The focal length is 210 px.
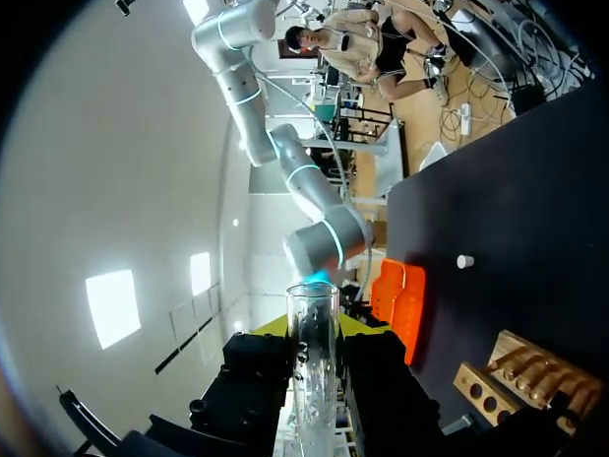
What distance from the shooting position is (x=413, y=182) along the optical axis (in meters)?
0.493

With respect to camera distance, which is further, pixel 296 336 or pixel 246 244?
pixel 246 244

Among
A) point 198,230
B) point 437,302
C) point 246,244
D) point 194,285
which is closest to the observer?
point 437,302

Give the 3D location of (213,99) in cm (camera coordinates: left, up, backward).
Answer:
(157.9, 223.1, -287.4)

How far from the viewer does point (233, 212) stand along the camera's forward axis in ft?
14.106

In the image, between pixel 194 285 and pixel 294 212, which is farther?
pixel 294 212

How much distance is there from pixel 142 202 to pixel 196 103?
1.714 meters

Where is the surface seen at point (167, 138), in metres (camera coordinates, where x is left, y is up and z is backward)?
(1.608, 1.069, -1.903)

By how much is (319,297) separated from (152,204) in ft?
7.758

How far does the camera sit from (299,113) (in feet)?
17.286

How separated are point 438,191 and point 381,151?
2155 millimetres

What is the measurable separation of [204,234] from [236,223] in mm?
1407

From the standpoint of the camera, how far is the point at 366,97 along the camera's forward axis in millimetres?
3174

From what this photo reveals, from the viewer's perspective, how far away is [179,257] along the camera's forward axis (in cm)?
236.0

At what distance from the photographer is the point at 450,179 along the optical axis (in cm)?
33.5

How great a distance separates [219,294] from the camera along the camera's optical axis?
363.0 cm

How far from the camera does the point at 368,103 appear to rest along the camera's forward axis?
311.2 cm

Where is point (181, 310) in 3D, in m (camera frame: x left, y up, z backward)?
(1.645, -1.067, -2.272)

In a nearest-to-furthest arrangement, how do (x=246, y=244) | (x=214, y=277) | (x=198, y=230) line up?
(x=198, y=230), (x=214, y=277), (x=246, y=244)

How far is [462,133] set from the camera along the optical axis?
999 mm

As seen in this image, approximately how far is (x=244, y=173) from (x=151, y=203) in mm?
3367

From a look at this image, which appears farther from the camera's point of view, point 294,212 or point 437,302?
point 294,212

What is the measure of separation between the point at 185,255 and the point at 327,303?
2.953 m
